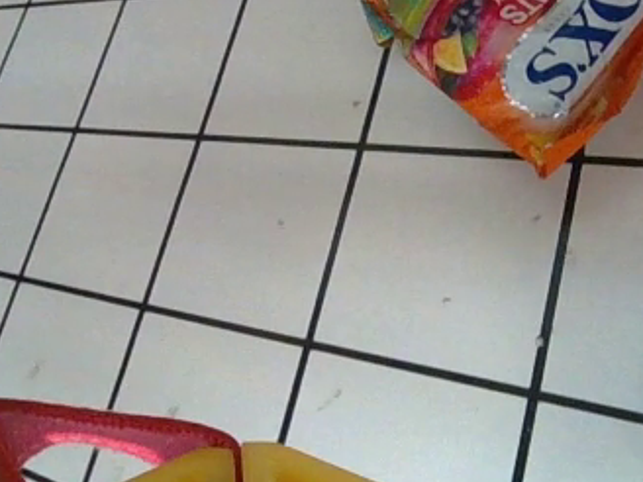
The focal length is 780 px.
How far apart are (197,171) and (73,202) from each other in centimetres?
8.9

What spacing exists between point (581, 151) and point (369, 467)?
158 millimetres

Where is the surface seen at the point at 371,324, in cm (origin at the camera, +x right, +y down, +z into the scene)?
(2.1, 3.6, 34.9)

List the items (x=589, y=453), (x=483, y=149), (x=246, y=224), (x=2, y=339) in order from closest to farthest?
(x=589, y=453), (x=483, y=149), (x=246, y=224), (x=2, y=339)

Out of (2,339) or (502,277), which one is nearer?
(502,277)

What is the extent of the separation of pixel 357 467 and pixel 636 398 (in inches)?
4.32

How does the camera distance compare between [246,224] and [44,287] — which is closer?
[246,224]

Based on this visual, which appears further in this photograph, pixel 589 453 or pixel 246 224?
pixel 246 224

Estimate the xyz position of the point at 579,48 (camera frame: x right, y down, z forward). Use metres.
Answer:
(0.099, -0.075, 0.312)

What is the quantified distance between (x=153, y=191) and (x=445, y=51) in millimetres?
182

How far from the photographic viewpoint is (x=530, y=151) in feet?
1.043

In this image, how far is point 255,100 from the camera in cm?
42.0

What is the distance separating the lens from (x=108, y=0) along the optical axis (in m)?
0.506

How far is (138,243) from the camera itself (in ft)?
1.379

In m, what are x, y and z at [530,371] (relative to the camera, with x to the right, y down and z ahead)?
(0.080, 0.050, 0.315)

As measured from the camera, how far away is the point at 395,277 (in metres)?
0.352

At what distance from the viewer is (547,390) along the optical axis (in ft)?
1.018

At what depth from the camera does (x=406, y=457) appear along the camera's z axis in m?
0.323

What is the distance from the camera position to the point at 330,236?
37.2cm

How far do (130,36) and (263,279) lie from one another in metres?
0.207

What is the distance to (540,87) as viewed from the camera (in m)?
0.316

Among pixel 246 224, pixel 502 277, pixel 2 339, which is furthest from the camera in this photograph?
pixel 2 339

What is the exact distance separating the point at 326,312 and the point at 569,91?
0.457ft
